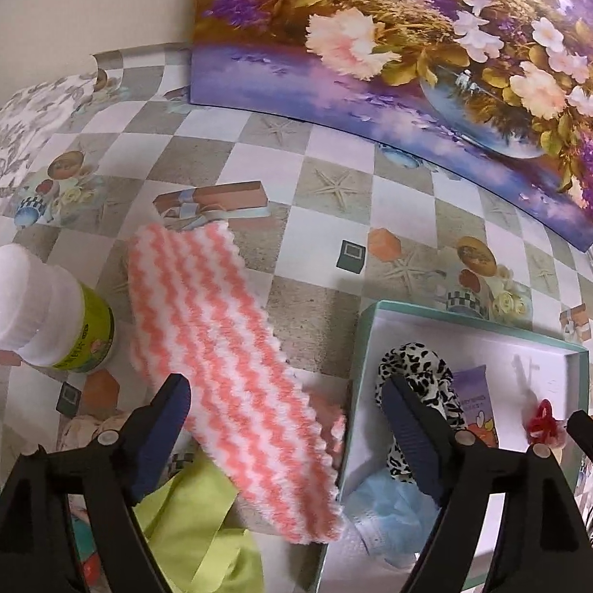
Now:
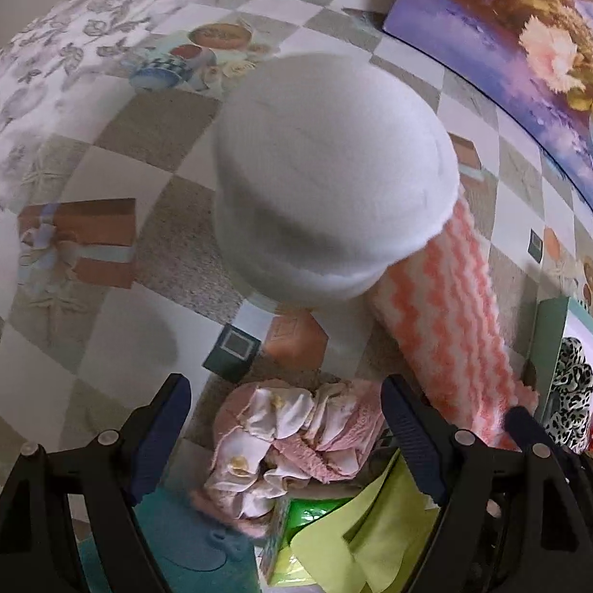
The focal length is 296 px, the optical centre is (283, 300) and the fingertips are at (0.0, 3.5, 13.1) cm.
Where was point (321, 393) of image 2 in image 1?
[104, 422]
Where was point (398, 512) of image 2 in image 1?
[182, 523]
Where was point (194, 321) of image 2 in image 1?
[49, 382]
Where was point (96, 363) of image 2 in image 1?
[10, 414]
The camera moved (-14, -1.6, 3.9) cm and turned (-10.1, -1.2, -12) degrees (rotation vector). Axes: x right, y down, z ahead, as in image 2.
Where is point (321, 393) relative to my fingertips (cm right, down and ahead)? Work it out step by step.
In image 1: (104, 422)
Lens distortion: too large to triangulate
Depth ≈ 12.7 cm
Right of the camera ≈ 1.7 cm
Down from the camera ≈ 4.2 cm
From the fingertips = (right, down, depth) − fingertips = (1.7, 4.2, 12.7) − (0.0, 3.5, 13.1) = (1.7, 0.7, -0.4) cm
Between the fingers? yes
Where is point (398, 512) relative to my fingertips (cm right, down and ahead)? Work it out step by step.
In image 1: (182, 523)
Lens distortion: too large to triangulate
Depth ≈ 11.6 cm
Right of the camera ≈ 5.9 cm
Down from the camera ≈ 11.1 cm
From the fingertips = (right, down, depth) − fingertips = (5.9, 11.1, 11.6) − (0.0, 3.5, 13.1) = (5.9, 7.6, -1.5) cm
Between the fingers? no
